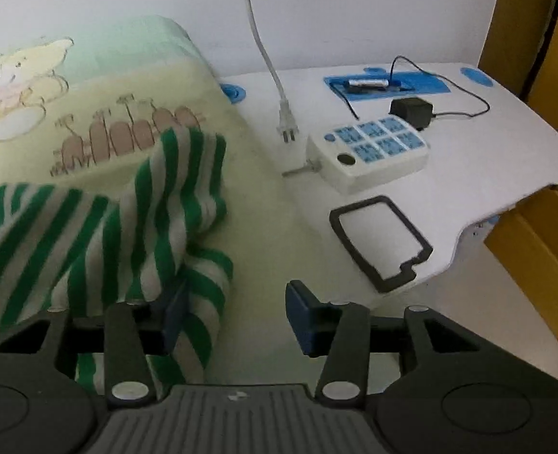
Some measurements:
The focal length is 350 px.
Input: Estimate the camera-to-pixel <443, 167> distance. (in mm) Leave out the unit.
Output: 499
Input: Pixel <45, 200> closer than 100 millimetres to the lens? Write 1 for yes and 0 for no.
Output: 0
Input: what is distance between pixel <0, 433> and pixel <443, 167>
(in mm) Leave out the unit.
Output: 560
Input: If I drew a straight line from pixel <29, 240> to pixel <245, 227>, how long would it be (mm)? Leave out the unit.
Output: 125
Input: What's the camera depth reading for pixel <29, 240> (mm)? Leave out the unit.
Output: 159
